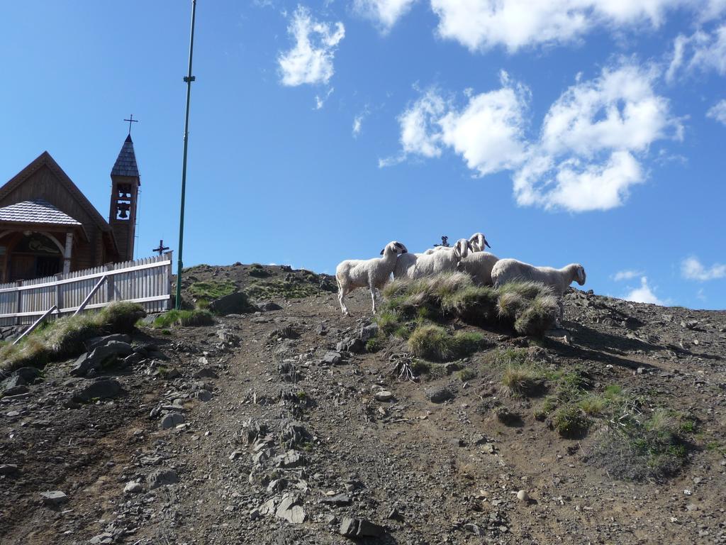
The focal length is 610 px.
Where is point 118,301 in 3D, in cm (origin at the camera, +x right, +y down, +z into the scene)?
(-654, 77, 1634)

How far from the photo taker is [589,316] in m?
15.9

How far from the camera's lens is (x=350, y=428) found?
9.08 meters

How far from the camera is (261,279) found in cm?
3431

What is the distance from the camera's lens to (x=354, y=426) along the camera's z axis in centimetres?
916

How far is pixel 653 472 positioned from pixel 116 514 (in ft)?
20.9

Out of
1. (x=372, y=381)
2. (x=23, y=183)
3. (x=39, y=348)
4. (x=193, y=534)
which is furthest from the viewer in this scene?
(x=23, y=183)

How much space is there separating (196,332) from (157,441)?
6.51 metres

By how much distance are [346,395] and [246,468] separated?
276 centimetres

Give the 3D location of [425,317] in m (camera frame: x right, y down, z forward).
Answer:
(1.35, 0.97, 13.16)

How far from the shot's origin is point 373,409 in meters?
9.77

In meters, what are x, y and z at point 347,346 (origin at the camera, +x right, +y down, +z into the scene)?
(-0.33, 1.53, 12.62)

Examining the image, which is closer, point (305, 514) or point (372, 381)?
point (305, 514)

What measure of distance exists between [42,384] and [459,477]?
309 inches

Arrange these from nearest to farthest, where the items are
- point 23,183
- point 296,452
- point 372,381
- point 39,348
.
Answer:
point 296,452 < point 372,381 < point 39,348 < point 23,183

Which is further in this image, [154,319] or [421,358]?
[154,319]

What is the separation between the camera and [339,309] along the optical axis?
59.6 feet

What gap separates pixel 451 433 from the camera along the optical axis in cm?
891

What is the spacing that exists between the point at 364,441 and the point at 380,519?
196 centimetres

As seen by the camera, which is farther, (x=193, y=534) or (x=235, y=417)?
(x=235, y=417)

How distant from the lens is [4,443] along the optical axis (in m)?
8.43

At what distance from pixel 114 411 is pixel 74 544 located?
3653 millimetres

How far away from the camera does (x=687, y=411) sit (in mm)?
8586
